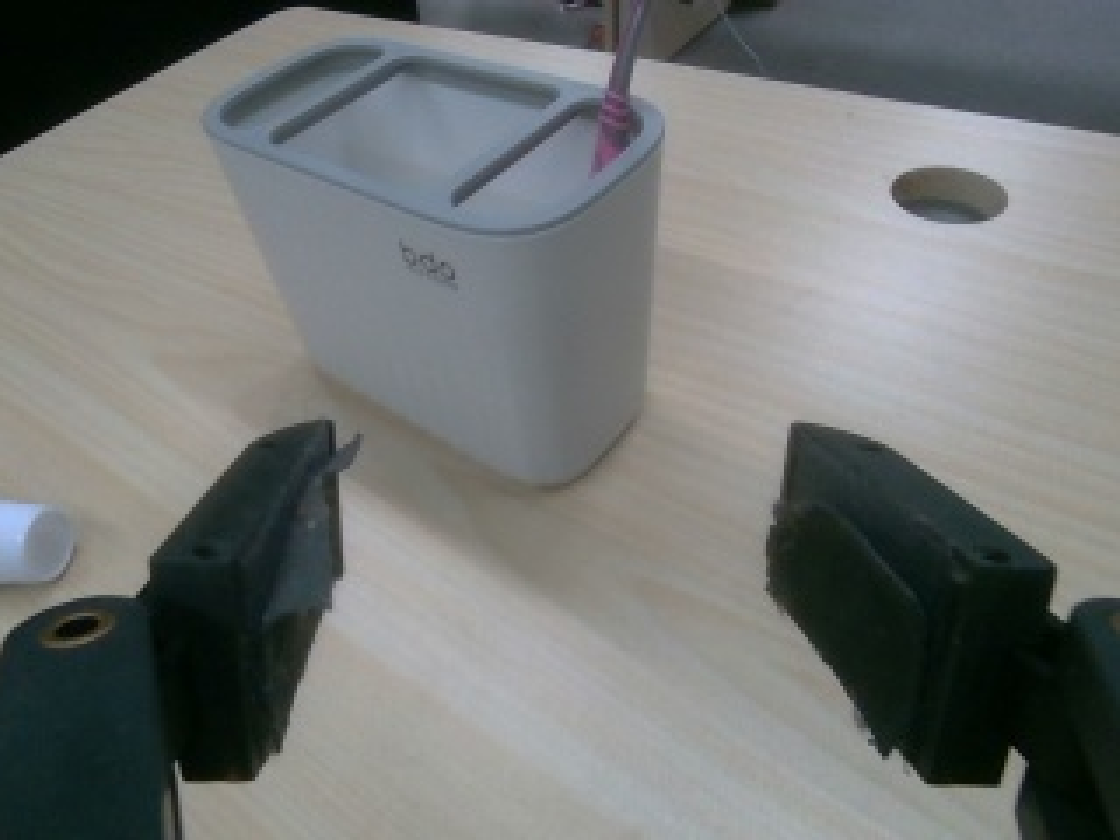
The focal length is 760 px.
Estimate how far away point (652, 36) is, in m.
1.843
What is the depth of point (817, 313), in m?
0.315
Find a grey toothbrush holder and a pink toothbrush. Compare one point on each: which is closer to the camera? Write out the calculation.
Grey toothbrush holder: at (449, 246), depth ≈ 19.9 cm
Pink toothbrush: at (617, 82), depth ≈ 21.9 cm
Comparison: 19.9 < 21.9
Closer to the camera: grey toothbrush holder
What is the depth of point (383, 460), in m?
0.291
